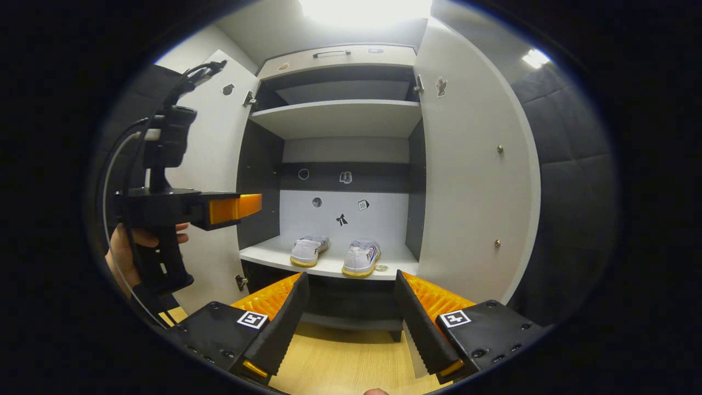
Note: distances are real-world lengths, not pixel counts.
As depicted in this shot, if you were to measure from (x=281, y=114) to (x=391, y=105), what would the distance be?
297 mm

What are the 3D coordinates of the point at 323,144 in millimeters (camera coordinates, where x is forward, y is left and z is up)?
(619, 110, 246)

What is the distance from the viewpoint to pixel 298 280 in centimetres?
12.8

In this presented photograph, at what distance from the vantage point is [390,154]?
1.956ft

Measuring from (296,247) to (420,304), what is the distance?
1.107 feet

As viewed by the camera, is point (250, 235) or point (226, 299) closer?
point (226, 299)

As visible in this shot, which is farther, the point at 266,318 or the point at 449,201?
the point at 449,201

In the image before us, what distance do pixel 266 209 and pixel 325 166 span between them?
0.274 metres

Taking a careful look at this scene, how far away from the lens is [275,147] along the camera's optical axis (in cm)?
56.8

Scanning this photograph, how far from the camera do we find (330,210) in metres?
0.624

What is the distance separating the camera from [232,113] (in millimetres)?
311

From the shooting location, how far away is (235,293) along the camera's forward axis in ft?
1.098

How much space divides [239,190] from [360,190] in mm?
393

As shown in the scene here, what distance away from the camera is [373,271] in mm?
360

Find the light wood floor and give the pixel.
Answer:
(339, 364)

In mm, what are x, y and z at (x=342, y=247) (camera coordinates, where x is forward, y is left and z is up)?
(548, 33, -168)

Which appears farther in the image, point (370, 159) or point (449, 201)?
point (370, 159)

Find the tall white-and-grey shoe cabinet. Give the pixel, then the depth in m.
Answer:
(339,118), 0.453 m

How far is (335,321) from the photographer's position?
1.215ft
